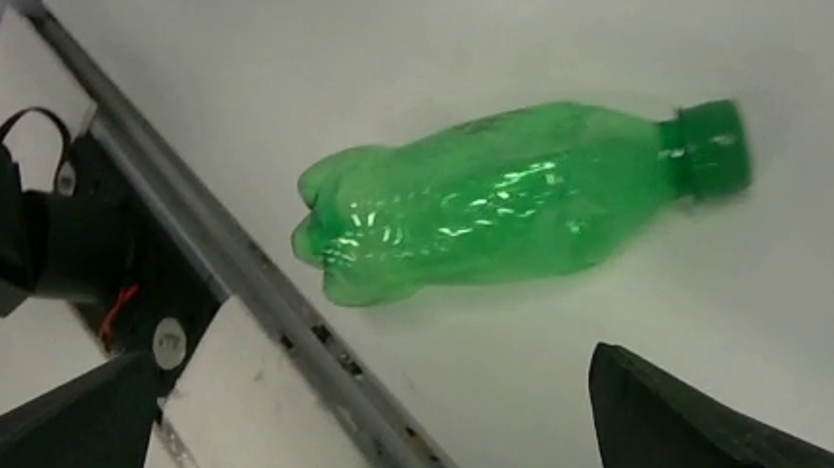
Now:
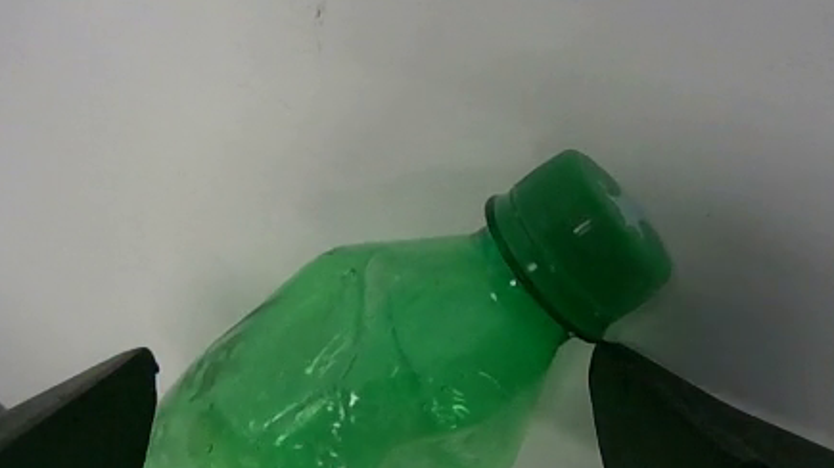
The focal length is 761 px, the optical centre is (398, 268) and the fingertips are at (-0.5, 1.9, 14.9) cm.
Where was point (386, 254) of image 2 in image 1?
[605, 112]
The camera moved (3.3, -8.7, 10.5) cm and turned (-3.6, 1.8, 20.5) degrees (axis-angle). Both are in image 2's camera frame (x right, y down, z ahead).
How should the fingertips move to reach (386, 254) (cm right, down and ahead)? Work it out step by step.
Match in image 1: (605, 112)
Lens distortion: small
With the camera's turn undone = (605, 112) rotated by (3.6, -1.8, -20.5) degrees = (507, 4)
Parallax in y = 4 − 254 = -250 px
Pixels from centre = 4 − 268 = -264 px
Depth = (focal length × move down − pixels from centre × move ahead) / parallax = (761 × (-8.7) − (-264) × 10.5) / (-250) = (-6620.7 − (-2772)) / (-250) = -3848.7 / (-250) = 15.4 cm
Right of the camera = (x − centre x) × depth / focal length = (386 − 398) × 15.4 / 761 = -0.2 cm
Down from the camera = (y − centre y) × depth / focal length = (254 − 268) × 15.4 / 761 = -0.3 cm
Offset = (right, down, depth) − fingertips = (-0.2, -0.3, 15.4) − (-0.5, 1.9, 14.9) = (0.3, -2.2, 0.5) cm
If I closed now, would that point be between the fingertips? no
